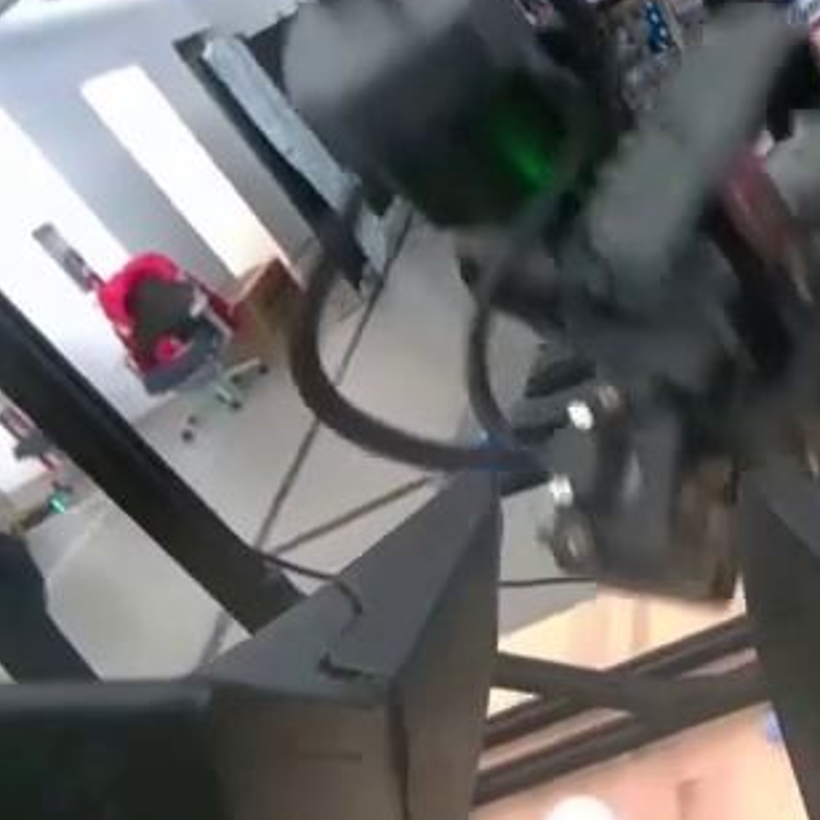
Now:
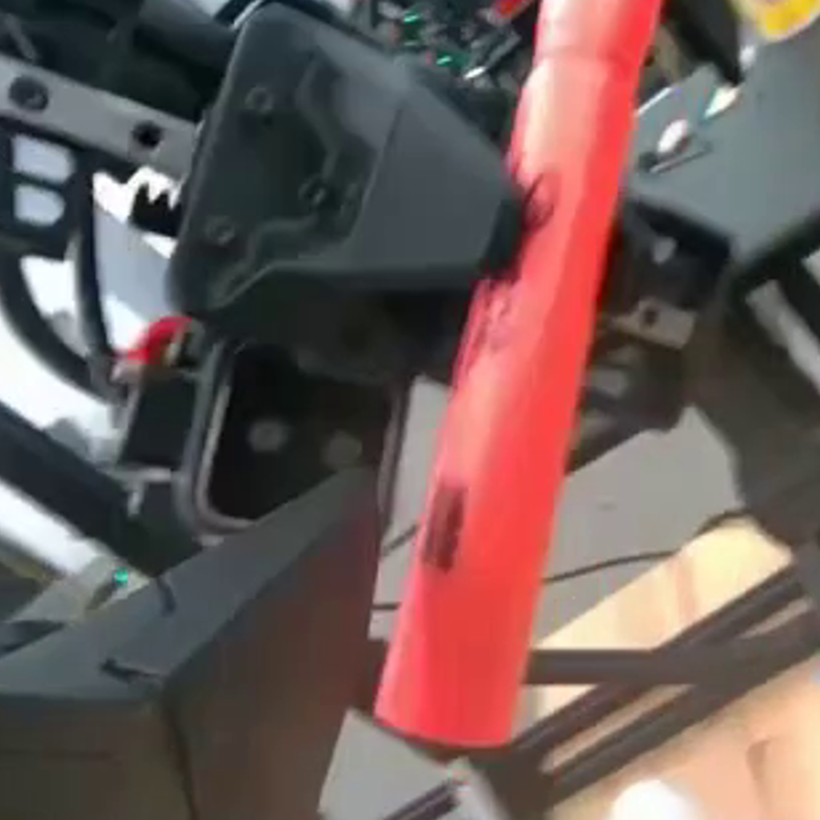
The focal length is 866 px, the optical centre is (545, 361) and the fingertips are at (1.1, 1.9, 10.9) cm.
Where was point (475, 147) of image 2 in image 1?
[682, 164]
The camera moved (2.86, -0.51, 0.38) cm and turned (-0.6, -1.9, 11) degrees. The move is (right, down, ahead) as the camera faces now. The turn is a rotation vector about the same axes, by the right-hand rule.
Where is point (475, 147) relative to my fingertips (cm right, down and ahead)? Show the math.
Same point in image 1: (682, 164)
Lens distortion: small
Without the rotation = (682, 164) rotated by (0.6, 1.9, -11) degrees = (670, 128)
Shift in x = 670 − 475 = 195 px
Pixels from centre = 670 − 545 = 125 px
Depth = (focal length × move right − pixels from centre × move ahead) ÷ shift = (866 × 2.86 − 125 × 0.38) ÷ 195 = (2476.76 − 47.5) ÷ 195 = 2429.26 ÷ 195 = 12.5 cm
Right of the camera = (x − centre x) × depth ÷ focal length = (475 − 545) × 12.5 ÷ 866 = -1.0 cm
Down from the camera = (y − centre y) × depth ÷ focal length = (147 − 361) × 12.5 ÷ 866 = -3.1 cm
From the fingertips = (right, down, depth) − fingertips = (-1.0, -3.1, 12.5) − (1.1, 1.9, 10.9) = (-2.1, -5.0, 1.6) cm
Would closing now pinch that exact spot? no
